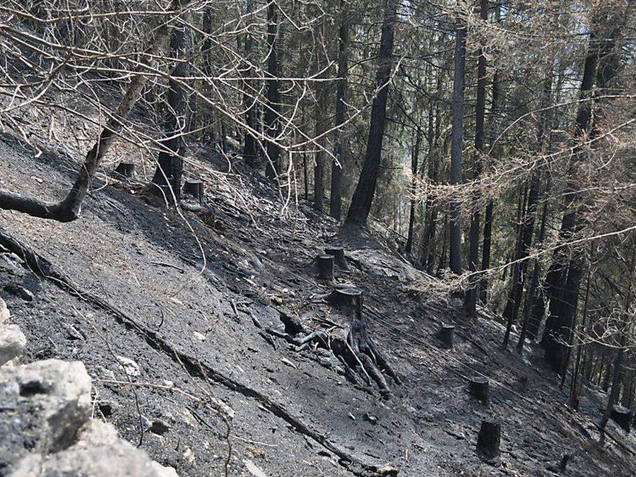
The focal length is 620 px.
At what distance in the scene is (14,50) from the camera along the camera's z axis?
335 centimetres

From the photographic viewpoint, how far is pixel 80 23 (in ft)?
12.3

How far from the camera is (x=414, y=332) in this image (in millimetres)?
11575

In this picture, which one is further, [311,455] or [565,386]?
[565,386]

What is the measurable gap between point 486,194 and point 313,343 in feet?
11.9

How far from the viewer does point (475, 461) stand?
7541mm

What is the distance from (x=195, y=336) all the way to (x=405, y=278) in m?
8.86

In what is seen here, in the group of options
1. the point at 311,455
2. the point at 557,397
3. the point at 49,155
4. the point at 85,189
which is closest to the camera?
the point at 85,189

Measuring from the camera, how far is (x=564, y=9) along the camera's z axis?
917 centimetres

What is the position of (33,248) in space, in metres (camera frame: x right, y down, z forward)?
(-2.46, 0.09, 5.29)

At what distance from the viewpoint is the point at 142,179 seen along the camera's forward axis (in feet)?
34.2

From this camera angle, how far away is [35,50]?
2900mm

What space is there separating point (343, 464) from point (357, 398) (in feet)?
5.93

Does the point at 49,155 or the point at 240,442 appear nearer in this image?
the point at 240,442

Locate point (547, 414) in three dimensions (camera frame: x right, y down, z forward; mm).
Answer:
(4111, 3156, 11133)

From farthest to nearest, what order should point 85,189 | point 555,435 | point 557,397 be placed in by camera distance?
point 557,397 > point 555,435 > point 85,189

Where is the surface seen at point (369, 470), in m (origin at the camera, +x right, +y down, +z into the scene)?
(0.48, 2.15, 5.73)

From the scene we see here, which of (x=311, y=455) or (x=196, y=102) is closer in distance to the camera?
(x=311, y=455)

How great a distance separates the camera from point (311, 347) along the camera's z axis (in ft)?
26.2

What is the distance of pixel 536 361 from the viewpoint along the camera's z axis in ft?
51.2

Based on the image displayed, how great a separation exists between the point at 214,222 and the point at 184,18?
6.32 m

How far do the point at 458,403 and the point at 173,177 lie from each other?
548 centimetres

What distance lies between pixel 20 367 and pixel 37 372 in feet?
0.40
